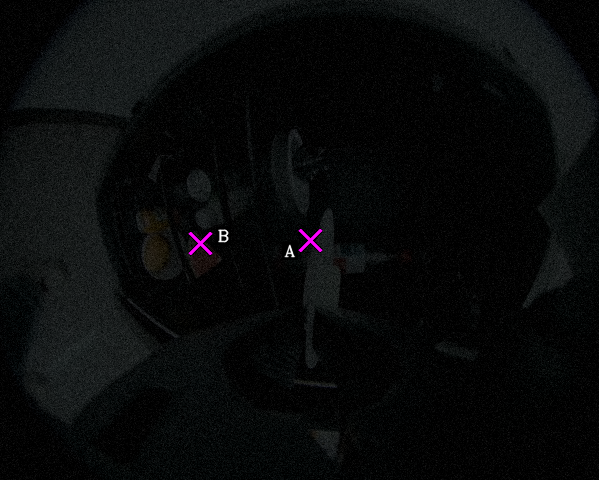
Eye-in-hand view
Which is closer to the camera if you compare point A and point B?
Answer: Point B
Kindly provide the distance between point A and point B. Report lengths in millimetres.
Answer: About 248 millimetres
